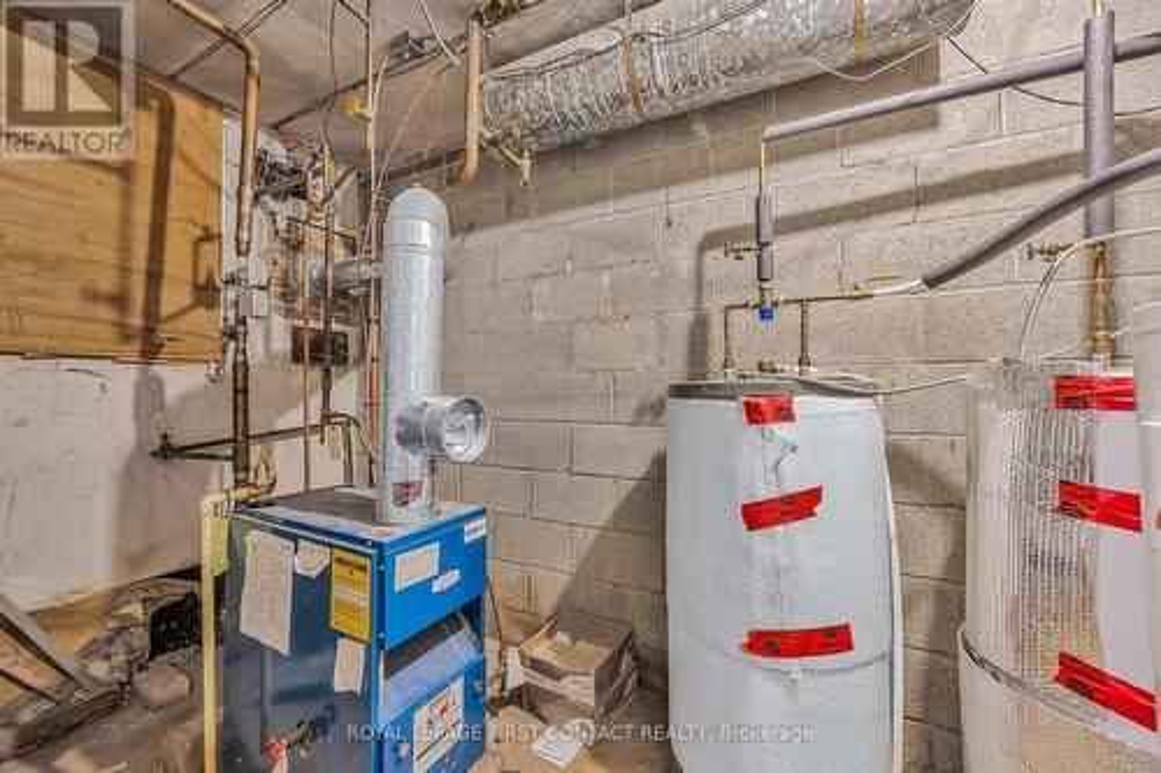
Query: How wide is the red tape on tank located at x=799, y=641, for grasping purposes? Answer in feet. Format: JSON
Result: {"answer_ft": 0.2}
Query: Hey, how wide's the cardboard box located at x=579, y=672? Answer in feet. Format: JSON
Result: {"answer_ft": 1.3}
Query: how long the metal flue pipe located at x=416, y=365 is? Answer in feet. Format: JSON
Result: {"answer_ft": 2.8}
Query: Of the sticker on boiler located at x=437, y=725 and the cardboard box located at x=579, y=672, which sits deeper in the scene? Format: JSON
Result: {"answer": "cardboard box"}
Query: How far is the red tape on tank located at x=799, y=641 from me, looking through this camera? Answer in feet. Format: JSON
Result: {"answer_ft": 4.6}
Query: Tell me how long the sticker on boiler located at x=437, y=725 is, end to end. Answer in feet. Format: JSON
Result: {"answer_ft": 0.8}
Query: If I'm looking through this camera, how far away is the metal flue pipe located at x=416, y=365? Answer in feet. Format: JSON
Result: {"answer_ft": 5.0}
